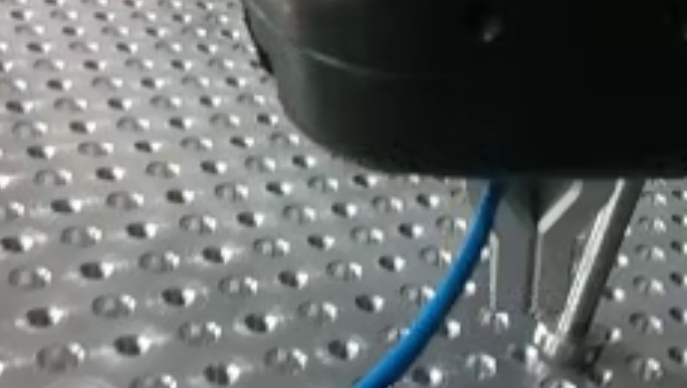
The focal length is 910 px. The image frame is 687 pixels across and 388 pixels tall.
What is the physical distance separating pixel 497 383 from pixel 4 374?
0.102 metres

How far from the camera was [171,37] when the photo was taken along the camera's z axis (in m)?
0.348

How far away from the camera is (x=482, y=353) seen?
213 mm

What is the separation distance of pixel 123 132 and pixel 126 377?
0.352ft

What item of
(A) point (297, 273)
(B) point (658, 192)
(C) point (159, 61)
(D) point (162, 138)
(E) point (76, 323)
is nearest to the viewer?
(E) point (76, 323)

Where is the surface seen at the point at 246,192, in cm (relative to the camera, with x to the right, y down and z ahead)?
(-2.7, 0.0, 26.2)

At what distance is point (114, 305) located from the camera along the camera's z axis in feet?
0.692

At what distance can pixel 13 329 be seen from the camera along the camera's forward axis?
197mm

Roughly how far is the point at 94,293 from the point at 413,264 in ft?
0.262

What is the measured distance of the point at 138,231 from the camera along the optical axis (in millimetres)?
239

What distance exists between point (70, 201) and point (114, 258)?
1.09 inches

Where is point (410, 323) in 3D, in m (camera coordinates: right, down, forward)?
(0.016, 0.032, 0.219)

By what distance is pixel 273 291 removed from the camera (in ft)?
0.729

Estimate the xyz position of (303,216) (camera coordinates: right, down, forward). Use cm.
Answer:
(-1.1, 0.6, 25.7)

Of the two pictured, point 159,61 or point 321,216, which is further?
point 159,61

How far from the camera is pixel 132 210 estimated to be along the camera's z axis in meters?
0.243

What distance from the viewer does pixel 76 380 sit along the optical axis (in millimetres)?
186

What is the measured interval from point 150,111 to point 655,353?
169mm

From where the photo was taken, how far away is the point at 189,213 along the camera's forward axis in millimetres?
247

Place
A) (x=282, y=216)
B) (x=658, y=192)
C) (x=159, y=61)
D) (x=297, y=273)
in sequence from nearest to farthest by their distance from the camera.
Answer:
(x=297, y=273), (x=282, y=216), (x=658, y=192), (x=159, y=61)

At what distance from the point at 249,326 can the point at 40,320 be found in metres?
0.044

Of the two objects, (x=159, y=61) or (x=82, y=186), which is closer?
(x=82, y=186)

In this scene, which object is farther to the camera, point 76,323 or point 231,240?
point 231,240
